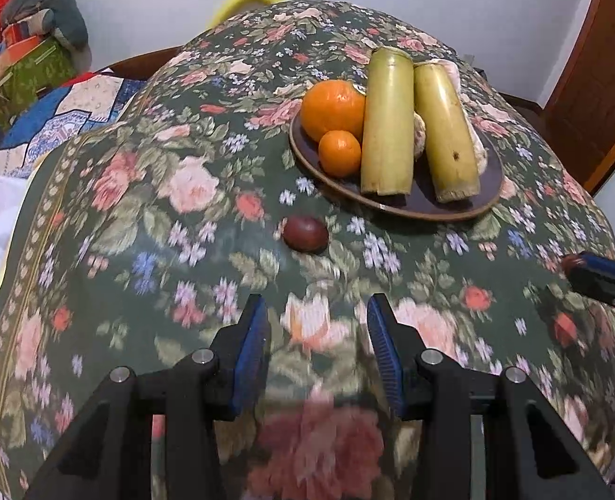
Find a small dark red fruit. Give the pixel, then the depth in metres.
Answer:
(305,234), 0.169 metres

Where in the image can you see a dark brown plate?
(488,203)

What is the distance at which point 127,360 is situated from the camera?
4.54 inches

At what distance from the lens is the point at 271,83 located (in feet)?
1.033

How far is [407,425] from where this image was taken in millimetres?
117

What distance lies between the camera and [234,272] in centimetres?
16.4

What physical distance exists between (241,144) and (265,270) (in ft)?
0.378

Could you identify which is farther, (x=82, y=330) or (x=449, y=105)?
(x=449, y=105)

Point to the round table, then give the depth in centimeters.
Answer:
(83,255), 15.0 centimeters

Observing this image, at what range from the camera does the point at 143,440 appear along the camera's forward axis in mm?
59

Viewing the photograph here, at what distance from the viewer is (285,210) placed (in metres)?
0.189

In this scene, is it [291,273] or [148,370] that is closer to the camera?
[148,370]

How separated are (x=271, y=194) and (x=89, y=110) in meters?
0.758

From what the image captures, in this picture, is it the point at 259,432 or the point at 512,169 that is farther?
the point at 512,169

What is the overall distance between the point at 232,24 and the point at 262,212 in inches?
22.01

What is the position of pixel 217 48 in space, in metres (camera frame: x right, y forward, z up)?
(-0.171, 0.422, 0.367)

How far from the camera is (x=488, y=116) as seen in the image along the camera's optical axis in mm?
319

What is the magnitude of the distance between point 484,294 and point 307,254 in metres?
0.119

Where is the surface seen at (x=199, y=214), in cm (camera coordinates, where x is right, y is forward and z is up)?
(-7.2, 18.0, 2.3)

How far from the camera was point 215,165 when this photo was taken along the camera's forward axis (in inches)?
8.10
